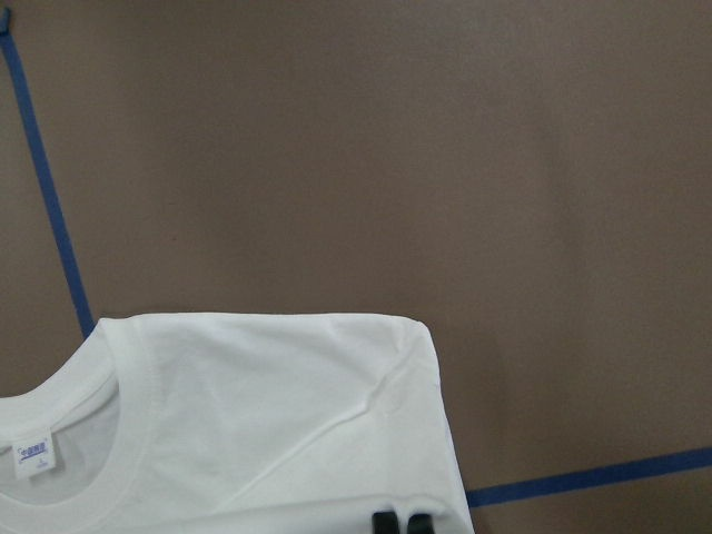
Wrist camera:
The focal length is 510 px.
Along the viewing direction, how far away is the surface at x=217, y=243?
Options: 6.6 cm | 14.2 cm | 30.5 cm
30.5 cm
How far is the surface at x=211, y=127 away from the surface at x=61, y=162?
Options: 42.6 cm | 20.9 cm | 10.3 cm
10.3 cm
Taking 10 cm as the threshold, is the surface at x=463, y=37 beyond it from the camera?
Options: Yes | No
Yes
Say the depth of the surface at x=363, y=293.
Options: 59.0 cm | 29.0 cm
29.0 cm
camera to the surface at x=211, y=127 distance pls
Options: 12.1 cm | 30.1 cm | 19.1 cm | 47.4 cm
30.1 cm
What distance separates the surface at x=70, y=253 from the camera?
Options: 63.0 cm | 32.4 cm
32.4 cm
